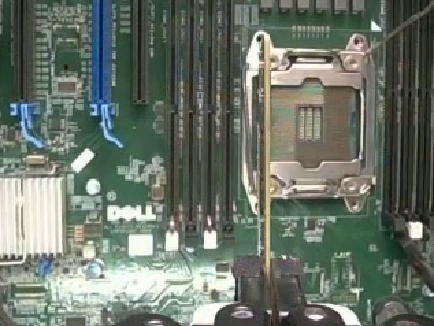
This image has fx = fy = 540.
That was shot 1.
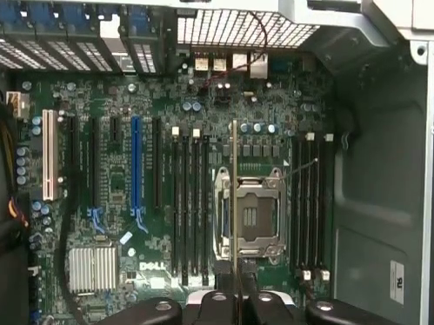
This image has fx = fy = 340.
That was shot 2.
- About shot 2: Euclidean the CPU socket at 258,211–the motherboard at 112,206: 15 centimetres
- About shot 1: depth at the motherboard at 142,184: 30 centimetres
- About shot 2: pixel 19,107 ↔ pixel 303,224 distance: 30 centimetres
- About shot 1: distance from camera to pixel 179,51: 29 centimetres
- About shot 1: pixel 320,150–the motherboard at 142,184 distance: 10 centimetres
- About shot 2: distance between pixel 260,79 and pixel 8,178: 26 centimetres
